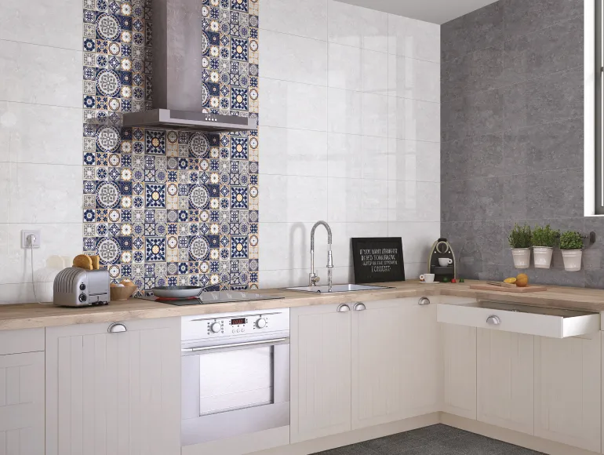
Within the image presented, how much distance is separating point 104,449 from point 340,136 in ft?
7.98

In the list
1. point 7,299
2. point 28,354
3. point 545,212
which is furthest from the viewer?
point 545,212

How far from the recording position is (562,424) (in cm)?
329

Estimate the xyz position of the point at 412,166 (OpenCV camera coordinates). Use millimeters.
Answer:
(804, -440, 4652)

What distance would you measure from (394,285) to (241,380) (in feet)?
4.26

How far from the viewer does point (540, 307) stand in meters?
3.40

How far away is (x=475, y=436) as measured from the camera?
12.6ft

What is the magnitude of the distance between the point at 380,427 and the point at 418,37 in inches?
108

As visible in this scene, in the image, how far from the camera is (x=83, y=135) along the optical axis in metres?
3.34

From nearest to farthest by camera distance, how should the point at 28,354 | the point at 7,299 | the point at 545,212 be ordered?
the point at 28,354 < the point at 7,299 < the point at 545,212

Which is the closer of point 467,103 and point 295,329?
point 295,329

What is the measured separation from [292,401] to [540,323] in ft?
4.32

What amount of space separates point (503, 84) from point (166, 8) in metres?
2.28

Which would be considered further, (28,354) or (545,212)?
(545,212)

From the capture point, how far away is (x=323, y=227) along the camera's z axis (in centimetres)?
421

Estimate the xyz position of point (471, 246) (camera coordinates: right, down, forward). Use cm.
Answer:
(120, 14, 455)

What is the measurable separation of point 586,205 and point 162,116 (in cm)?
249

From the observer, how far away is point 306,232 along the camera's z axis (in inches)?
162

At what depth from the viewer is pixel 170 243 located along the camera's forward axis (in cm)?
360

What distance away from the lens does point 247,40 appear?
153 inches

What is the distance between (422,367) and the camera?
12.9ft

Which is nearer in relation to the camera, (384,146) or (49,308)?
(49,308)

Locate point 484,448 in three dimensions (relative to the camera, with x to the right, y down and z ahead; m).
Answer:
(1.03, 1.24, 3.61)
